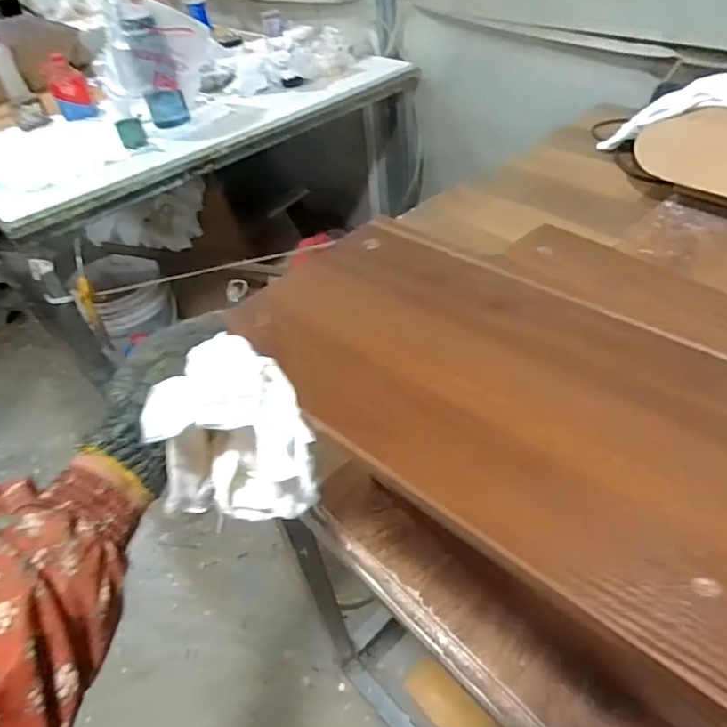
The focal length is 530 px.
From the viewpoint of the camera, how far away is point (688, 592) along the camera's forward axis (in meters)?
0.237

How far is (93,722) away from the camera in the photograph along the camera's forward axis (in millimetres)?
1195

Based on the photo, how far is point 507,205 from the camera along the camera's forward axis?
3.032ft

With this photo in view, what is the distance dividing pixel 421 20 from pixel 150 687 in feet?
6.067

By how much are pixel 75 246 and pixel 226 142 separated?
15.93 inches

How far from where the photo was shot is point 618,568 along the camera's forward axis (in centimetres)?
24.9

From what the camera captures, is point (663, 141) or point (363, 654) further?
point (363, 654)

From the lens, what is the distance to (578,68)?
134.2cm

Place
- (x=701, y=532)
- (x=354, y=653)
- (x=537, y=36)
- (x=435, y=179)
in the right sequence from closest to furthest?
(x=701, y=532), (x=354, y=653), (x=537, y=36), (x=435, y=179)

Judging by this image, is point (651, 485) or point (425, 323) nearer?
point (651, 485)

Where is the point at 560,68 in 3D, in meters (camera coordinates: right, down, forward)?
(0.514, -0.771, 1.368)

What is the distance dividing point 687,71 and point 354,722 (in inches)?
59.79

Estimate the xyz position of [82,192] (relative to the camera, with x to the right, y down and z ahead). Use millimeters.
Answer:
(-580, -353, 1115)

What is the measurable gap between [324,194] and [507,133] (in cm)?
94.7

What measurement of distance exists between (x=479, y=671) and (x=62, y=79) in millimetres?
1575

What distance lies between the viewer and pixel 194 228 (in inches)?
67.20

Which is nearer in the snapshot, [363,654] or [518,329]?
[518,329]

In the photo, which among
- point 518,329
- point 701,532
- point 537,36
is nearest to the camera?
point 701,532

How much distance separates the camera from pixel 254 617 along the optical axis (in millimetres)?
1337

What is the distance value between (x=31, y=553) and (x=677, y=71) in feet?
4.405

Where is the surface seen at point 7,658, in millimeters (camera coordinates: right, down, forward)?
(-164, 137, 253)

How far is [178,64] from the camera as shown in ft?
4.268

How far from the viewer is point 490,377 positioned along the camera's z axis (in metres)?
0.334
